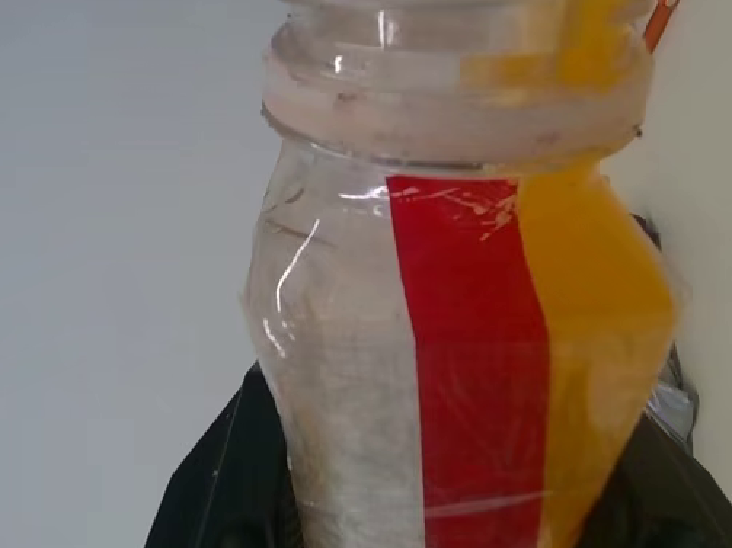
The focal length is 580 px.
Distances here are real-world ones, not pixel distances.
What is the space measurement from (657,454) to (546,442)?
1.6 centimetres

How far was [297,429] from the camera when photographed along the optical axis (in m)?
0.06

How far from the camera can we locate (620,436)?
62 mm

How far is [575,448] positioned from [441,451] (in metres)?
0.01

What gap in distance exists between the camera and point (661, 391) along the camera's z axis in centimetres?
39.5

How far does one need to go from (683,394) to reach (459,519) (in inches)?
15.45

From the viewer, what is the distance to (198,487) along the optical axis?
63 mm

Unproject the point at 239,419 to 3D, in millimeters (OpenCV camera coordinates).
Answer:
(-15, 18, 70)

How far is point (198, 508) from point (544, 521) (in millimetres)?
38

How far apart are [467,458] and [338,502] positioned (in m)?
0.02

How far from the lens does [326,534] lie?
0.07 meters

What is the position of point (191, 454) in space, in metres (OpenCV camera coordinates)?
(-0.020, 0.021, 0.067)

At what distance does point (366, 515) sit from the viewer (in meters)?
0.07

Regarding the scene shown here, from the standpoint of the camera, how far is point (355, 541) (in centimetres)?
6.7

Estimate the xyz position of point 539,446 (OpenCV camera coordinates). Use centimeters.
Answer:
(1.8, 1.8, 5.9)

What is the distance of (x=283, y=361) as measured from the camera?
0.200ft

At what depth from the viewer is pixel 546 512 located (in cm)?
6.2

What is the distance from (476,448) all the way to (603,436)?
0.55 inches
